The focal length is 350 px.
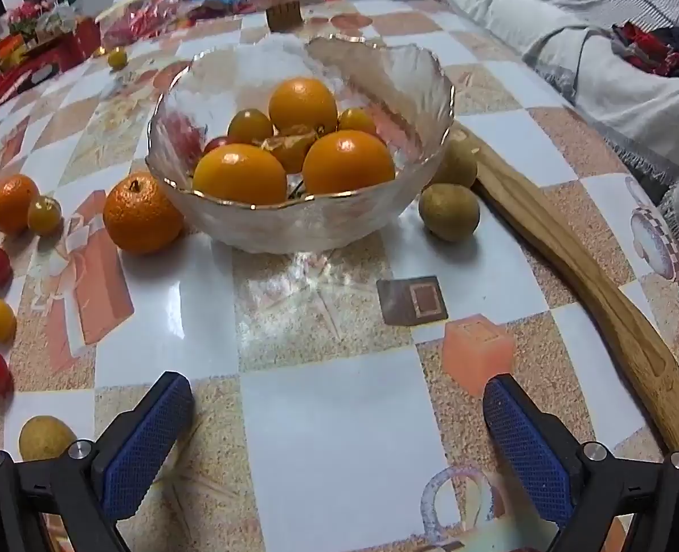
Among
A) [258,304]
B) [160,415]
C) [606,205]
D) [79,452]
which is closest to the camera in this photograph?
[79,452]

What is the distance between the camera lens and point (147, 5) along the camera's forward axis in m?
0.49

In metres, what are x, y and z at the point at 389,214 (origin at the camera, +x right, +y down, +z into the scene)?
(0.017, -0.021, 0.118)

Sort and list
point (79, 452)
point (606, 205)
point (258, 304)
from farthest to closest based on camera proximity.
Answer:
point (606, 205) > point (258, 304) > point (79, 452)

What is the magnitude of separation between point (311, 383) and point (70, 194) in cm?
18.2

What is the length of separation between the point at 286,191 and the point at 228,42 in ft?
0.78

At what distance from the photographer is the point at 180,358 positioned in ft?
0.38

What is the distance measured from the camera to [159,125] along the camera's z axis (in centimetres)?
12.2

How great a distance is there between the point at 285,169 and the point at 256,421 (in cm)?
9.6

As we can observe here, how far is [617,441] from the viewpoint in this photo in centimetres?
9.6

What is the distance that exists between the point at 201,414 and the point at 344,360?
0.174 feet

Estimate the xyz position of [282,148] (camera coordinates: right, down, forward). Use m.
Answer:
(-0.023, -0.052, 0.135)

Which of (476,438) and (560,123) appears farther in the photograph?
(560,123)

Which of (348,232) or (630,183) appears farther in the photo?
(630,183)

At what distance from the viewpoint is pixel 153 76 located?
234 millimetres

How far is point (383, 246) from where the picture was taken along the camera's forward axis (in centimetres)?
14.3

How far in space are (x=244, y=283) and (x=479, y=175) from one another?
11.6cm

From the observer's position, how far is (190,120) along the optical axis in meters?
0.14

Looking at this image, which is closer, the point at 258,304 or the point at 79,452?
the point at 79,452

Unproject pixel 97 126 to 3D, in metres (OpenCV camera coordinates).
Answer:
(-0.181, -0.112, 0.200)

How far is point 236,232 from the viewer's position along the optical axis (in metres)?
0.11

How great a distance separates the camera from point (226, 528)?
0.09m

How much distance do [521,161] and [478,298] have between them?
95mm
